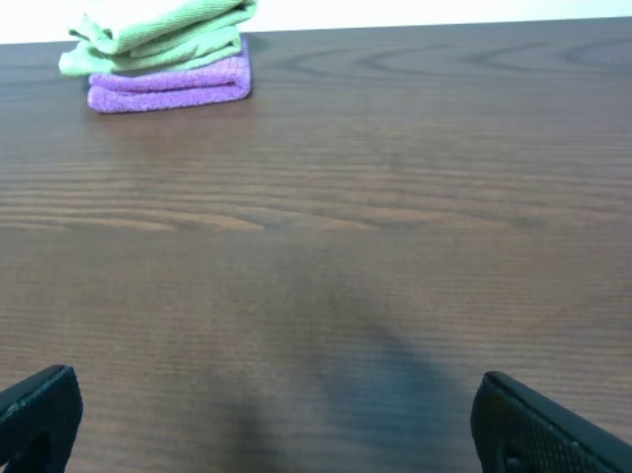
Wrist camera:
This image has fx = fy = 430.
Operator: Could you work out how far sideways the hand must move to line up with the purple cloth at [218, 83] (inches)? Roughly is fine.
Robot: Left by 2 inches
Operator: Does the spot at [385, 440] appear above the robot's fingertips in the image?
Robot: No
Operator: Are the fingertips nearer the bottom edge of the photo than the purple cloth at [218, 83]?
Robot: Yes
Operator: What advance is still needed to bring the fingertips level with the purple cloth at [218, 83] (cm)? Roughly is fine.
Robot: About 36 centimeters
